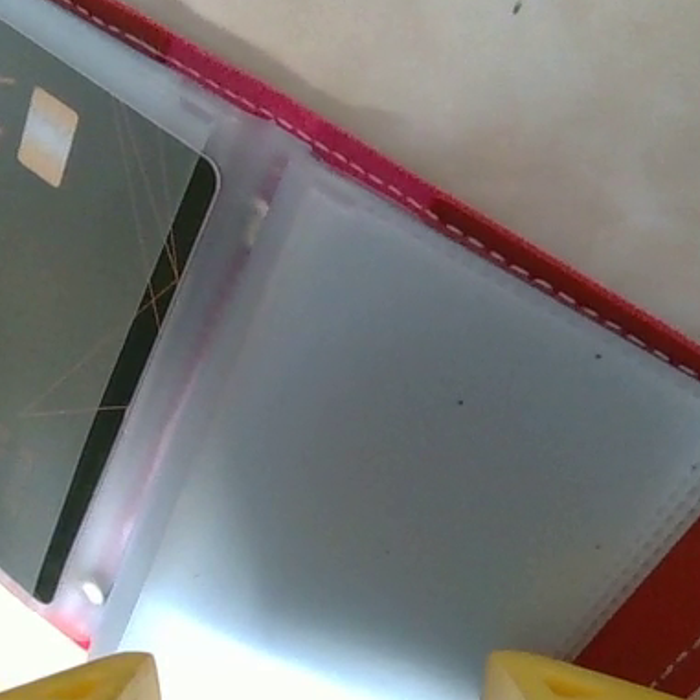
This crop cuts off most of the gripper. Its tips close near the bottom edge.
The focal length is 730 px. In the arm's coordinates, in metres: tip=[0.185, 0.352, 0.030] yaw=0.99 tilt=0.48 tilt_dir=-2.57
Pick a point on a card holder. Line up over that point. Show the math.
Card holder: pixel (408, 452)
Spot straight below the gripper: (360, 633)
Gap right in the picture ≈ 0.007 m
Gap up in the picture ≈ 0.028 m
Picture right, in the arm's axes = (cos(yaw), sin(yaw)) = (cos(0.99), sin(0.99)) = (0.549, 0.836)
Picture up, in the arm's axes = (-sin(yaw), cos(yaw)) = (-0.836, 0.549)
Move = gap right × picture right + gap up × picture up = 0.007 × (0.549, 0.836) + 0.028 × (-0.836, 0.549) = (-0.020, 0.021) m
New position = tip + move = (0.185, 0.352) + (-0.020, 0.021) = (0.165, 0.373) m
Length of the move = √((-0.020)² + 0.021²) = 0.029 m
Lined up before the move (within 0.02 m)? 0.029 ≥ 0.02, so no
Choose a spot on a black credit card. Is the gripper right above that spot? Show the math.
Black credit card: pixel (45, 223)
Spot straight below the gripper: (360, 633)
Gap right in the picture ≈ -0.047 m
Gap up in the picture ≈ 0.057 m
Picture right, in the arm's axes = (cos(yaw), sin(yaw)) = (cos(0.99), sin(0.99)) = (0.549, 0.836)
Picture up, in the arm's axes = (-sin(yaw), cos(yaw)) = (-0.836, 0.549)
Move = gap right × picture right + gap up × picture up = -0.047 × (0.549, 0.836) + 0.057 × (-0.836, 0.549) = (-0.073, -0.008) m
New position = tip + move = (0.185, 0.352) + (-0.073, -0.008) = (0.112, 0.344) m
Length of the move = √((-0.073)² + (-0.008)²) = 0.073 m
Lined up (within 0.02 m)? 0.073 ≥ 0.02, so no
